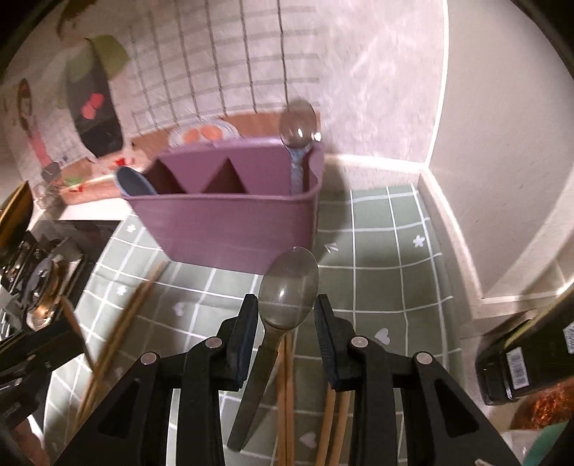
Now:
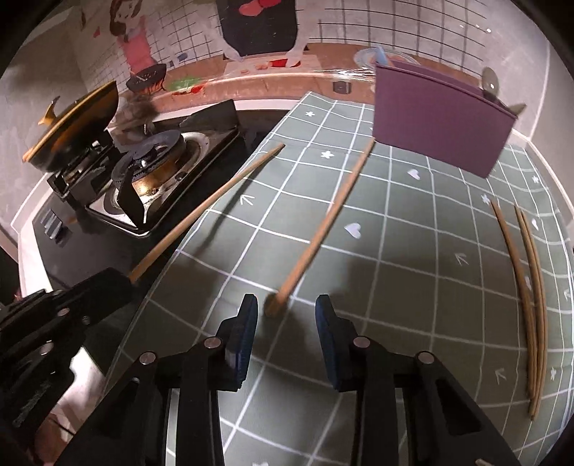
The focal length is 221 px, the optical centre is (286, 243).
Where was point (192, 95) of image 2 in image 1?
[80, 193]
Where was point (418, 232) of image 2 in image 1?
hidden
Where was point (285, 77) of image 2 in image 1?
hidden
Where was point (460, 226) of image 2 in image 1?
hidden
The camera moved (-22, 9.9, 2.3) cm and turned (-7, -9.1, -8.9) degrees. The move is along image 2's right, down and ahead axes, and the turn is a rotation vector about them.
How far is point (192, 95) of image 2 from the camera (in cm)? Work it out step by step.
Match in image 1: (80, 193)
Lens distortion: too large to triangulate
Depth by eye ≈ 41.0 cm
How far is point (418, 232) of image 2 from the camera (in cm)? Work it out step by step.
Match in image 1: hidden, so can't triangulate
Depth by eye ≈ 16.1 cm
